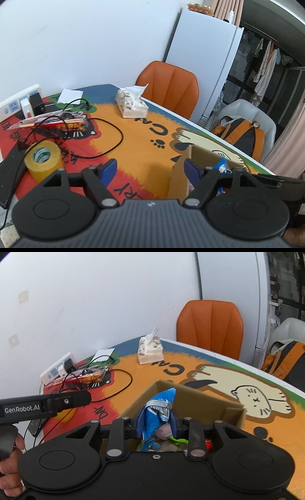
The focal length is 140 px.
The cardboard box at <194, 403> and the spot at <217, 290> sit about 1.010 m from each other.
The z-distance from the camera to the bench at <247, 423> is 0.249 m.
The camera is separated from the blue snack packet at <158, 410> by 0.133 m.
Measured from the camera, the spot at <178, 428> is 0.095 m away.
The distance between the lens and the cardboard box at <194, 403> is 0.221 m.
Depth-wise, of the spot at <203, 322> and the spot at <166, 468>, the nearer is the spot at <166, 468>.
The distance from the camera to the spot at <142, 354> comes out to 0.488 m.
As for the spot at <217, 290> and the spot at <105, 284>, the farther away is the spot at <217, 290>.
